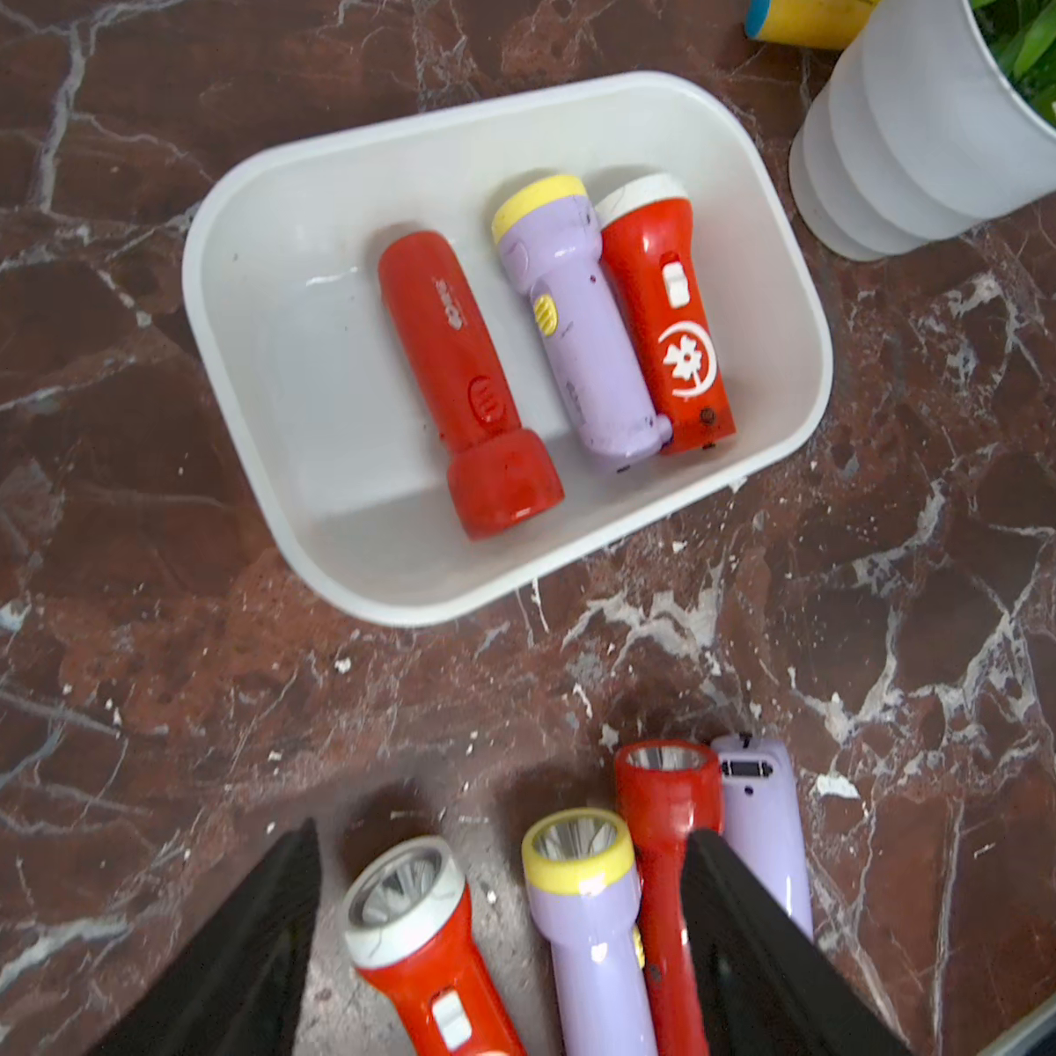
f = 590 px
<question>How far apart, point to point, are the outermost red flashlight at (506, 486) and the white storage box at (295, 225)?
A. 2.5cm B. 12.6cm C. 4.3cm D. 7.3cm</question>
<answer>B.</answer>
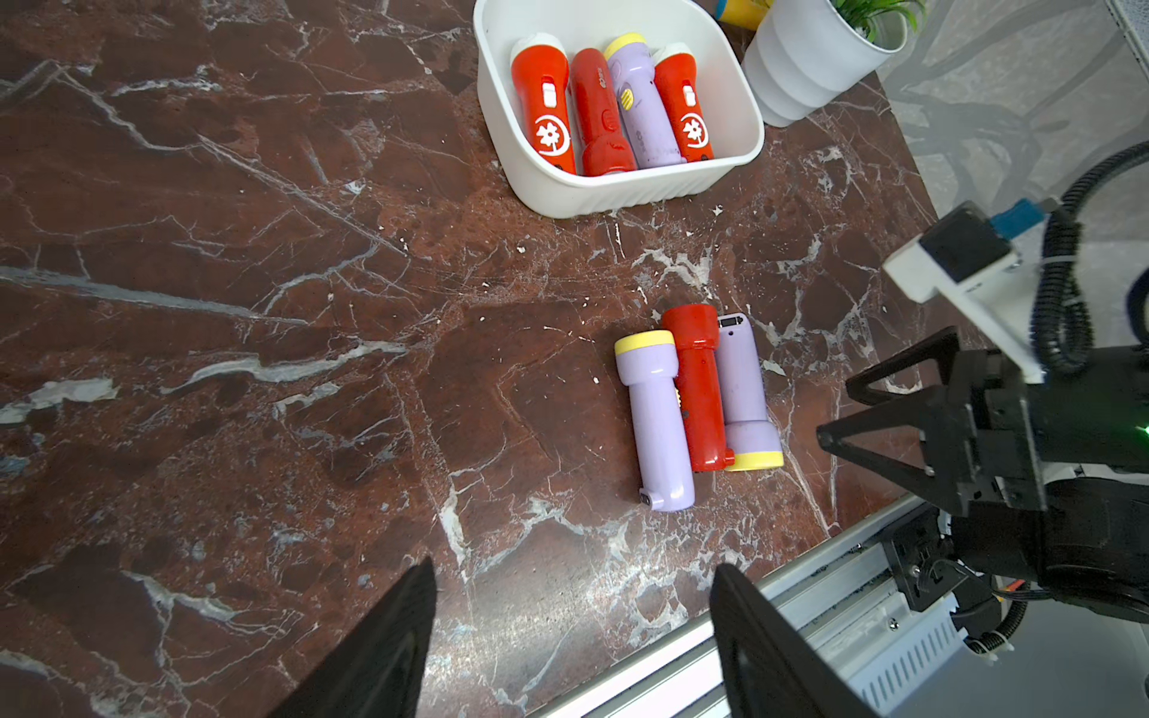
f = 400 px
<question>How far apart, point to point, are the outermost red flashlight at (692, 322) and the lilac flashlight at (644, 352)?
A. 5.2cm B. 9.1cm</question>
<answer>A.</answer>
